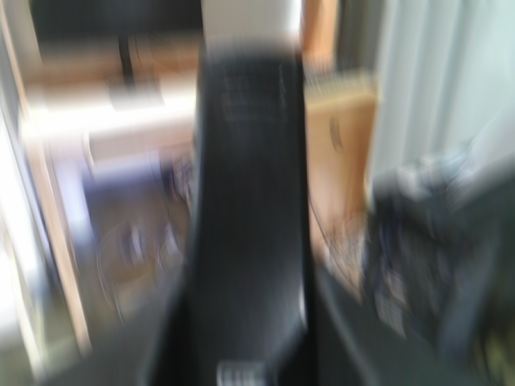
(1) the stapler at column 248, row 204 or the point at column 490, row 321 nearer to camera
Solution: the stapler at column 248, row 204
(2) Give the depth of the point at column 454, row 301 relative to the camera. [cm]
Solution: about 108.2 centimeters
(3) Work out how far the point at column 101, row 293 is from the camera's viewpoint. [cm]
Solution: about 158.3 centimeters
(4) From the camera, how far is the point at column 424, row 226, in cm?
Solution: about 103.9 centimeters
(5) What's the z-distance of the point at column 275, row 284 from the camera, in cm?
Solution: about 10.0 centimeters
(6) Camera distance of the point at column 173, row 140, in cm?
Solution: about 117.2 centimeters
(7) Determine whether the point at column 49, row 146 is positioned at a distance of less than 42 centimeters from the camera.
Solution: no
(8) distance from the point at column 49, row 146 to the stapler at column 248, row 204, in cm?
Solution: about 104.1 centimeters
